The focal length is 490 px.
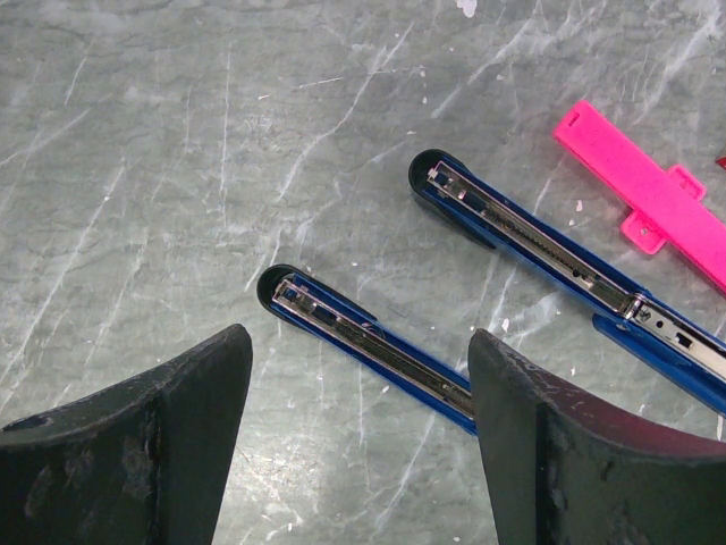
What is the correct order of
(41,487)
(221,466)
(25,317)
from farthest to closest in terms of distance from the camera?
(25,317) > (221,466) > (41,487)

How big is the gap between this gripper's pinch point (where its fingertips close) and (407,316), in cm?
14.1

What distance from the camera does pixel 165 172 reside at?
29.3cm

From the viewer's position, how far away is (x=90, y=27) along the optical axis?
0.294 m

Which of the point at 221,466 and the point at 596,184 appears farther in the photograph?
the point at 596,184

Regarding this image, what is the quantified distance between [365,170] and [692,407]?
0.240 metres

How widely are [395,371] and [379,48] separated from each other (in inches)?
7.45

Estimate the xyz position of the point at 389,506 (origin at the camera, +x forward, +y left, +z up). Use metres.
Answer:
(0.287, -0.016, -0.138)

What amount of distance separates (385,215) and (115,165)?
16.3 cm

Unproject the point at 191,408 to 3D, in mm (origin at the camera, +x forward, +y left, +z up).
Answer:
(102, 36, -28)

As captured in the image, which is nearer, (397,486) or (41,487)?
(41,487)

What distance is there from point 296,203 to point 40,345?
0.572 ft

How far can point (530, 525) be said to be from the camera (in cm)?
8.7

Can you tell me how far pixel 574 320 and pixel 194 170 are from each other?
9.51 inches

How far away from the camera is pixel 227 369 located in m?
0.125

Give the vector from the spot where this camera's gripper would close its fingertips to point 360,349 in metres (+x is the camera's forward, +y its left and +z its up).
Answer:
(0.128, 0.000, -0.025)

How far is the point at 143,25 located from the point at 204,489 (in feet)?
0.931

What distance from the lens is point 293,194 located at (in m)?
0.290

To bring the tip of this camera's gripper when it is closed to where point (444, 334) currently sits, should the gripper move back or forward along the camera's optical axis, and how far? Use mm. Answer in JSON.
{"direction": "forward", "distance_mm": 138}

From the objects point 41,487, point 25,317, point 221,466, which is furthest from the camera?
point 25,317

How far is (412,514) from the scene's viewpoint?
0.287m

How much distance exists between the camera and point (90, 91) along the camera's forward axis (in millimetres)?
294

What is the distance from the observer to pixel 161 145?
0.293m

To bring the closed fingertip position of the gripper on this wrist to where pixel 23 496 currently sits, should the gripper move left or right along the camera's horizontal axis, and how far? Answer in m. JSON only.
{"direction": "left", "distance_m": 0.038}

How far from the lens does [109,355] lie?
0.961 ft

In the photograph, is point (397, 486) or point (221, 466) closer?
point (221, 466)

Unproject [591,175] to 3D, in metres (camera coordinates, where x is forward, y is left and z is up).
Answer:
(0.285, -0.136, 0.058)
